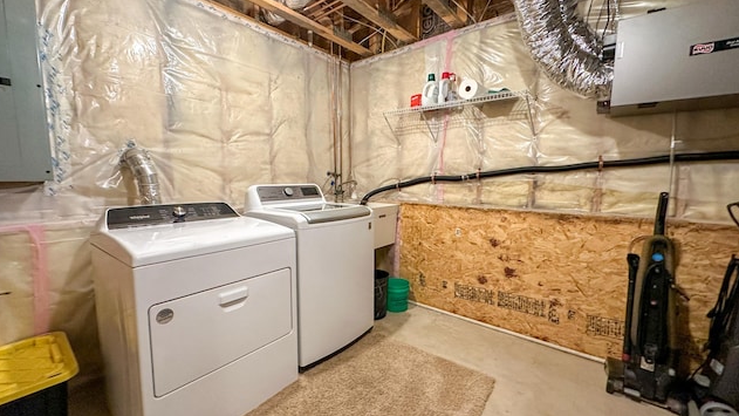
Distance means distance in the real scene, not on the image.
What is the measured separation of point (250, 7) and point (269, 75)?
0.53m

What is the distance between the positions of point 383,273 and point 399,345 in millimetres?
657

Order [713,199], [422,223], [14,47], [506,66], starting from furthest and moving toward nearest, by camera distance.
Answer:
[422,223] > [506,66] > [713,199] > [14,47]

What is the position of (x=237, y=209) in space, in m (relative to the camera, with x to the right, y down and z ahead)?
(-1.02, 0.01, 2.32)

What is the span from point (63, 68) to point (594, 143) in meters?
3.06

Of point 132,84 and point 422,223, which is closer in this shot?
point 132,84

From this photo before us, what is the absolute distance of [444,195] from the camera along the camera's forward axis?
8.53ft

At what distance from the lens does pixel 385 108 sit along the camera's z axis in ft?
9.52

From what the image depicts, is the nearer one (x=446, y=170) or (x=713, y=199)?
(x=713, y=199)

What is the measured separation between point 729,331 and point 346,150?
290 centimetres

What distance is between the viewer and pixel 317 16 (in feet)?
8.34

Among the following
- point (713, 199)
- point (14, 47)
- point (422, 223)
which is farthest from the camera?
point (422, 223)

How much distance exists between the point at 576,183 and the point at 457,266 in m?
1.04

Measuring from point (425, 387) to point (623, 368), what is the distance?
1.11 meters

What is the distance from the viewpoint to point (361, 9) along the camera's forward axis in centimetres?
218

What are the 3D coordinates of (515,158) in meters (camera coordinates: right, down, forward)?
(1.08, -0.36, 2.21)

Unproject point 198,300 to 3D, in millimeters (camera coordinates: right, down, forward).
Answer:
(-718, 389, 1265)

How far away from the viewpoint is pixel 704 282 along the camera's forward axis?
1.62m

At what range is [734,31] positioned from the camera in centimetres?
125

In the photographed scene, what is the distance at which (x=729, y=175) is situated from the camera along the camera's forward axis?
5.14ft

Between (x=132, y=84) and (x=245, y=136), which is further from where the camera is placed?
(x=245, y=136)

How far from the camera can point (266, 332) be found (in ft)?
5.05

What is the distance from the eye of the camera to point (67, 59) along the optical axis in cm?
158
